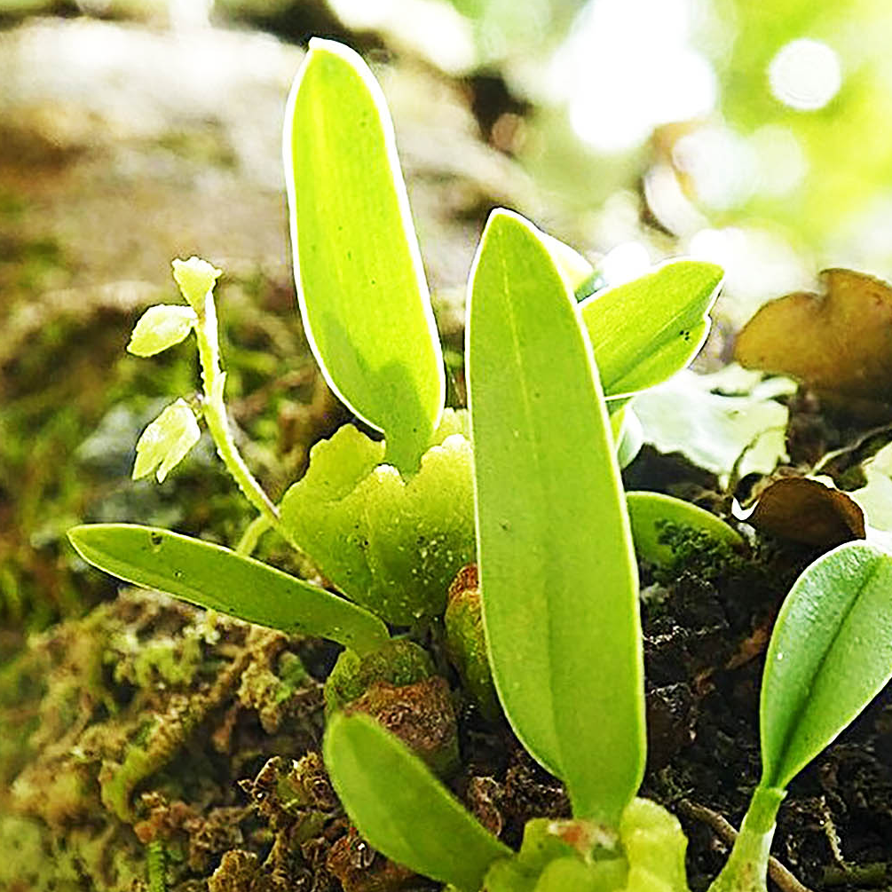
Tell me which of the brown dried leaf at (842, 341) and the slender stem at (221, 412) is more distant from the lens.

brown dried leaf

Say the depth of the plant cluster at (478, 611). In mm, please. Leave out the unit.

145

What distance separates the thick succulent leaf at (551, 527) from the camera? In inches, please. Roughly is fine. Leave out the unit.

5

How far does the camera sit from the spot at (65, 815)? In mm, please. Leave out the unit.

179

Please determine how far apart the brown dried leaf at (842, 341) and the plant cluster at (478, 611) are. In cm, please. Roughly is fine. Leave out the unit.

4

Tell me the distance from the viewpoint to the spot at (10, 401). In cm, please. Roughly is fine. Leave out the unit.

22

